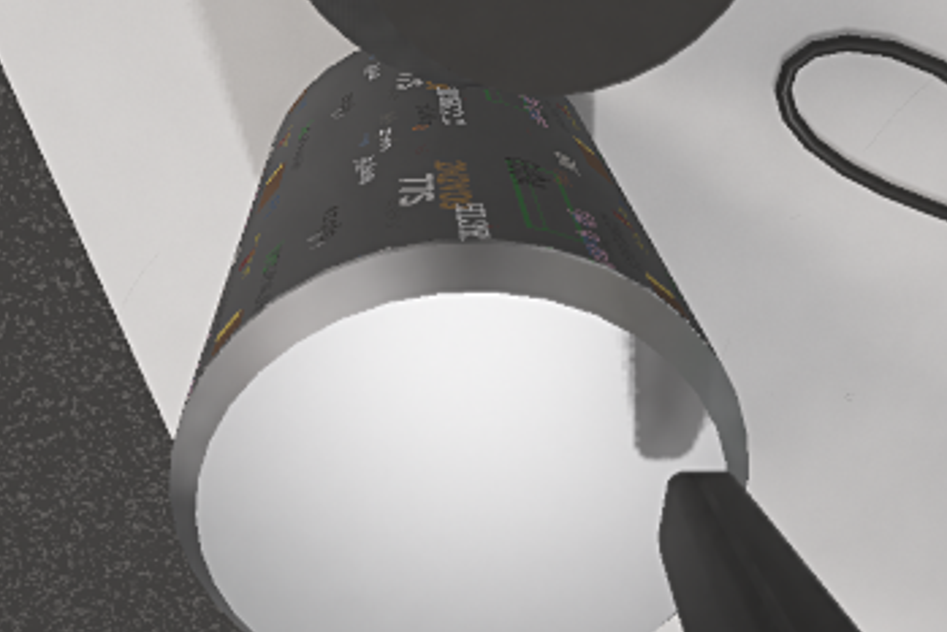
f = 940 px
- Give the sideways, vertical and forward/back distances from the fingertips to the can. I need it in cm. Positive means right and up and forward.
= [1.4, 0.8, 1.0]
